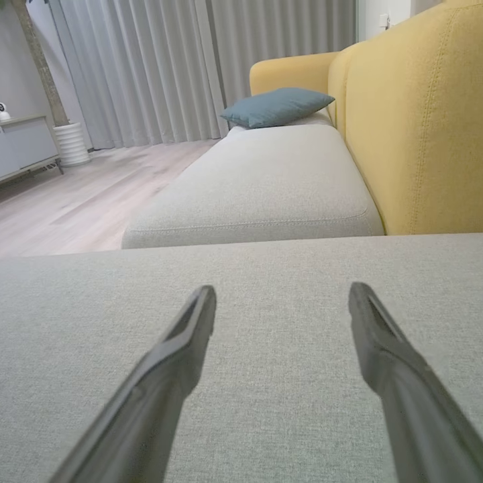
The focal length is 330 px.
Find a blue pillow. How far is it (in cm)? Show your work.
Position in the image: (275, 108)
Opposite edges: (230, 121), (324, 94)
Size in pixels = sqrt((324 - 230)^2 + (121 - 94)^2) = 98 px
Actual size: about 51.3 cm
Distance = focal length * actual size / size in pixels = 330 * 51.3 / 98 = 172.7 cm
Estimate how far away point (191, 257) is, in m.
0.464
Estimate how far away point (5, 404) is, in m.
0.266
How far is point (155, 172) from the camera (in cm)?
259.5
